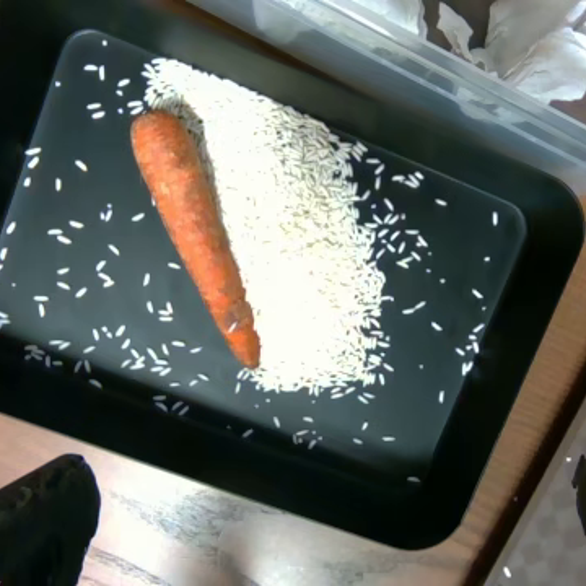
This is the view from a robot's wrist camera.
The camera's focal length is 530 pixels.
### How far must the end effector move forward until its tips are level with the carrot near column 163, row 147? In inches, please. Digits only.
6.7

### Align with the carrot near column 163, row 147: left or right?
left

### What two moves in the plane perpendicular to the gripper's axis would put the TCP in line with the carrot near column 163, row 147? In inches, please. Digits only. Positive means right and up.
(-2.9, 1.1)

